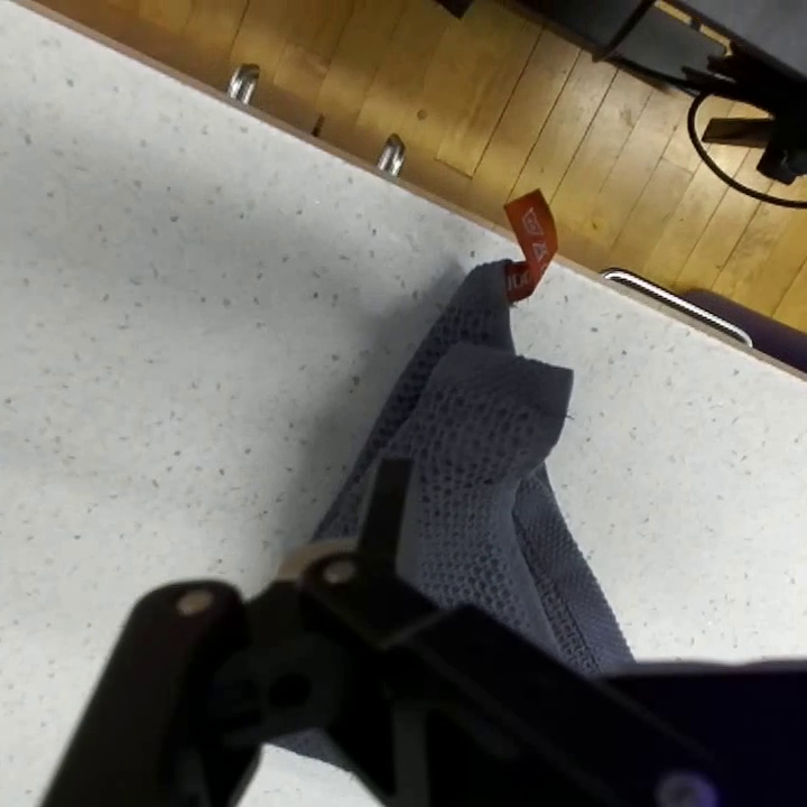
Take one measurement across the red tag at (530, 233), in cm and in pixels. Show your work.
Real size ≈ 3.3 cm
Edge pixels: (530, 192), (531, 294)
Size in the image = √((531 - 530)² + (294 - 192)²) = 102 px
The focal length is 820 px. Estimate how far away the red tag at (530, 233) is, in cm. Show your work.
Distance = focal length · real size / size in the image = 820 · 3.3 / 102 = 26.5 cm
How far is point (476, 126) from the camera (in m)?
1.120
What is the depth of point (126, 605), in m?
0.340
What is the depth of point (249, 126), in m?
0.280
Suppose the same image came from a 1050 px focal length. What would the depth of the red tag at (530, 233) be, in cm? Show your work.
Distance = focal length · real size / size in the image = 1050 · 3.3 / 102 = 34.0 cm
